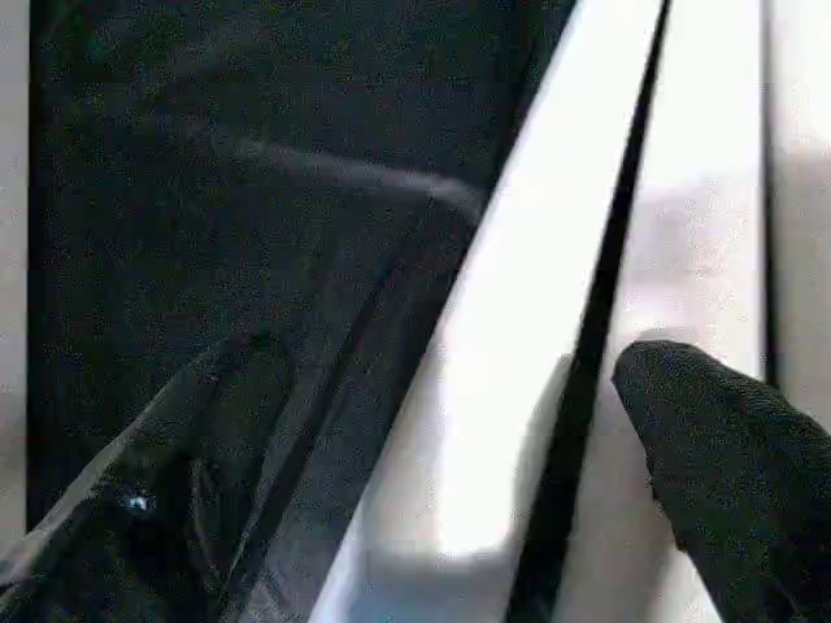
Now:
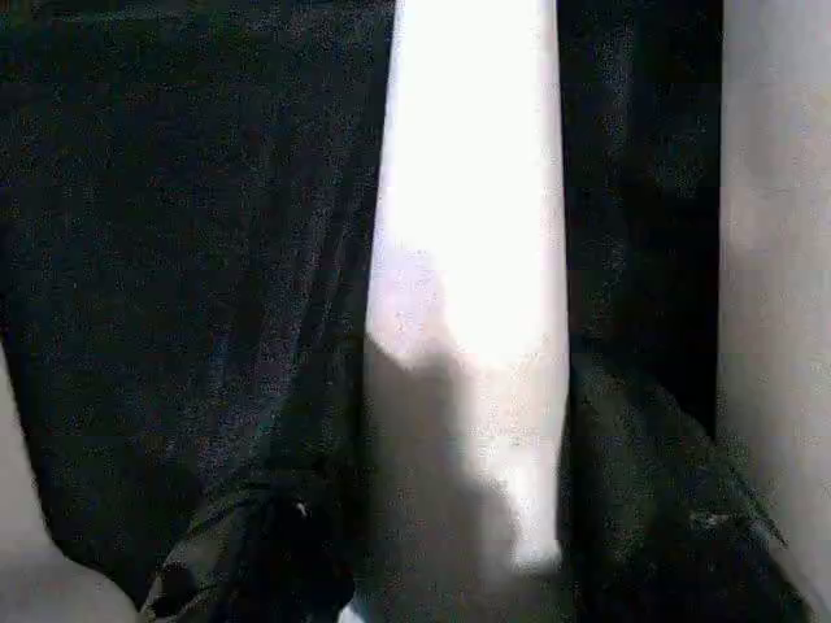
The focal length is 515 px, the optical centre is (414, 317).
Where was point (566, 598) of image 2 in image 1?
out of view
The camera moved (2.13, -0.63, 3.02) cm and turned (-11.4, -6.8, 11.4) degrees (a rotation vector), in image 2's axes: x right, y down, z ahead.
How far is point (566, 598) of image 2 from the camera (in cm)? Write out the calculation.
In image 1: out of view, so can't triangulate
Depth by eye ≈ 8.3 cm
